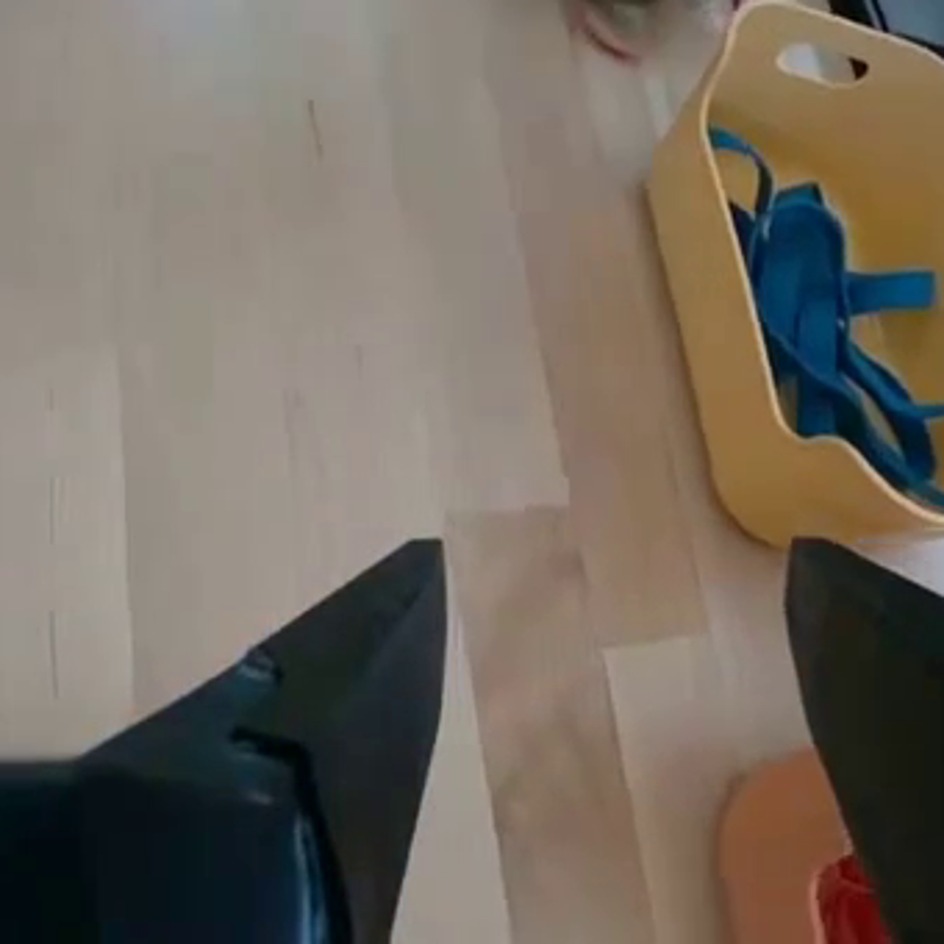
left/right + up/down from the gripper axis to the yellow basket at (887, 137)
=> 151 mm to the right, 41 mm up
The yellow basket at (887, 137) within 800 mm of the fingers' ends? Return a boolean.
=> True
